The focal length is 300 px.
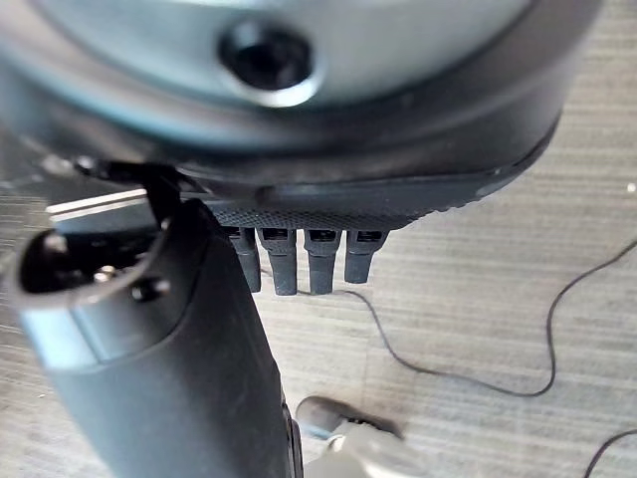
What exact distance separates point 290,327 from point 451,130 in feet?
2.061

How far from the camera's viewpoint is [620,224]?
1.792 feet

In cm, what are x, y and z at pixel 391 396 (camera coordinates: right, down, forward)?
(14.8, 29.3, 60.4)

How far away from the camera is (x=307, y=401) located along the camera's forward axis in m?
0.616

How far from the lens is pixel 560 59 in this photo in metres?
0.049

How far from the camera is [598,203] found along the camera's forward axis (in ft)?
1.824

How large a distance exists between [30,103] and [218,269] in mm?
38

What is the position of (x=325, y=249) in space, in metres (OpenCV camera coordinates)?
(0.004, -0.001, 0.140)

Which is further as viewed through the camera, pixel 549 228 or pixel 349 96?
pixel 549 228

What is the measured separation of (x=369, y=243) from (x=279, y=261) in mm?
45

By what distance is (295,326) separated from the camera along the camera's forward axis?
2.123ft

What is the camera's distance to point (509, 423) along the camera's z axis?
553mm

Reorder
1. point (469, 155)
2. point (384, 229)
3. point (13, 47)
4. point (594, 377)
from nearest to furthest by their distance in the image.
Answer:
point (13, 47)
point (469, 155)
point (384, 229)
point (594, 377)

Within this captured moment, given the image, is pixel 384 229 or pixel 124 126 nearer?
pixel 124 126

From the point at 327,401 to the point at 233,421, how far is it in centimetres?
61.9

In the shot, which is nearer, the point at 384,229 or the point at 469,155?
the point at 469,155

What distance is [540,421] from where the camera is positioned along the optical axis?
542 millimetres

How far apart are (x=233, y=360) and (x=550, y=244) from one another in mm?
681

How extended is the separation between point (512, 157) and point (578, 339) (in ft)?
2.215

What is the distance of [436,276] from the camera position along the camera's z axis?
594mm

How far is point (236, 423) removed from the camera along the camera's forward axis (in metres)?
0.063

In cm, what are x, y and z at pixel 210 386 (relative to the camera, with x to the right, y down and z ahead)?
(-2.0, 2.6, 5.7)

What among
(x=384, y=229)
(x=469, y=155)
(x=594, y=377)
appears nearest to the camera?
(x=469, y=155)
